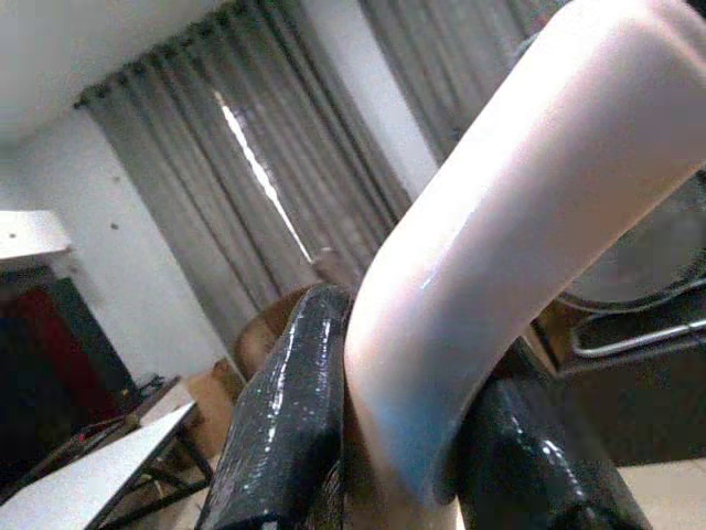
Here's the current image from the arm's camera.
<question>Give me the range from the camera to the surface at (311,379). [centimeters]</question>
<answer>~5.9 centimeters.</answer>
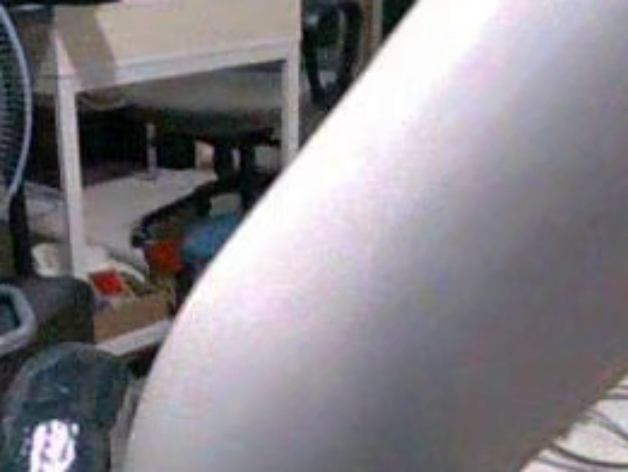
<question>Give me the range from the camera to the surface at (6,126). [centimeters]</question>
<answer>~102.5 centimeters.</answer>
